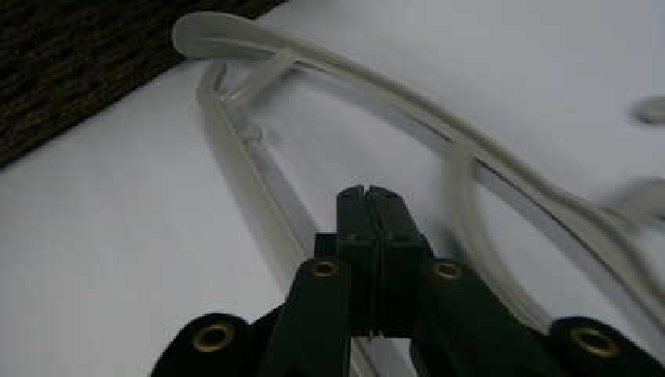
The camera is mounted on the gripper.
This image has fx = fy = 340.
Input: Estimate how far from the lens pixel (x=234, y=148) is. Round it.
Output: approximately 16 centimeters
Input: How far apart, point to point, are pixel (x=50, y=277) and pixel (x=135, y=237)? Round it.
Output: approximately 4 centimeters
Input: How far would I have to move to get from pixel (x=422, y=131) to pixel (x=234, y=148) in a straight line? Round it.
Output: approximately 9 centimeters
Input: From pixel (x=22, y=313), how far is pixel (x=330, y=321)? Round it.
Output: approximately 17 centimeters
